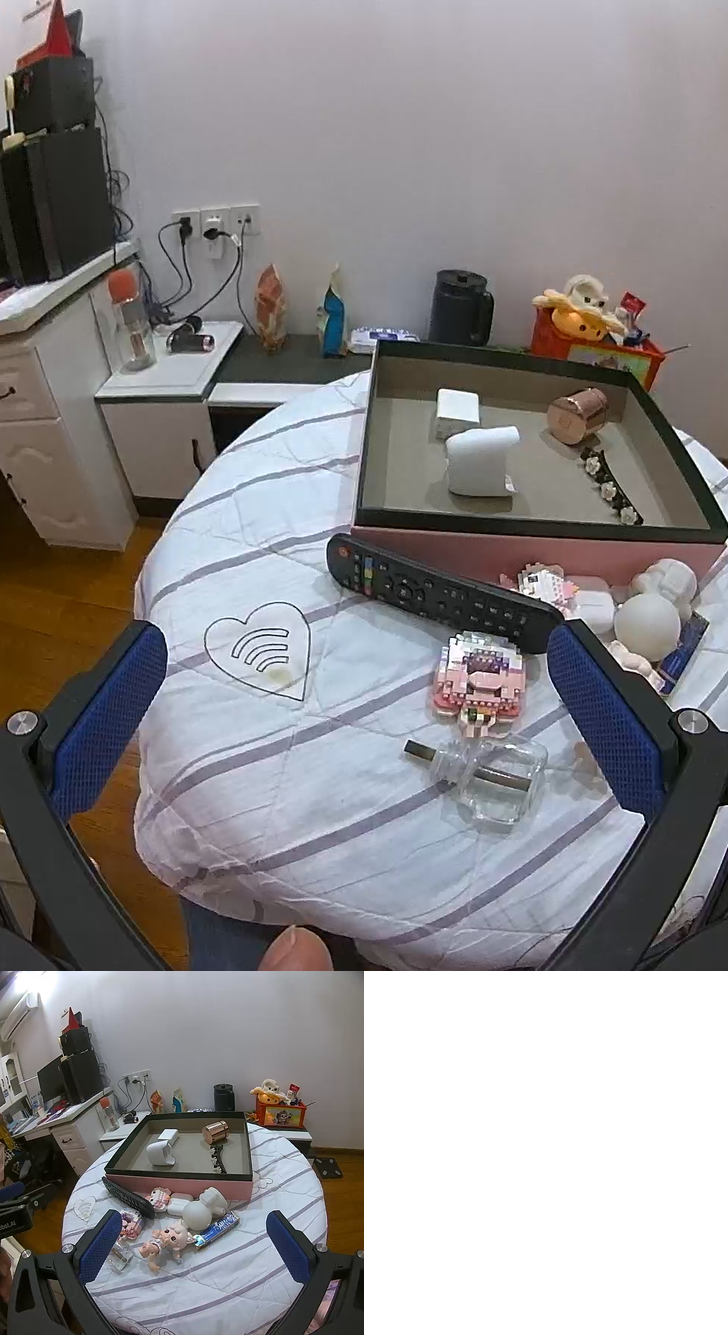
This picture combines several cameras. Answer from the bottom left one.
The Euclidean distance from the pink doll at 165,1241 to the copper cylinder at 214,1133 measures 26.7 centimeters.
The real width of the white holder at 160,1153 is roughly 5.2 centimeters.
When the orange toy box at 280,1114 and the pink doll at 165,1241 are compared by distance to the camera, the closer is the pink doll.
Checking the copper cylinder at 214,1133 against the blue packet at 216,1229, the farther from the camera turns out to be the copper cylinder.
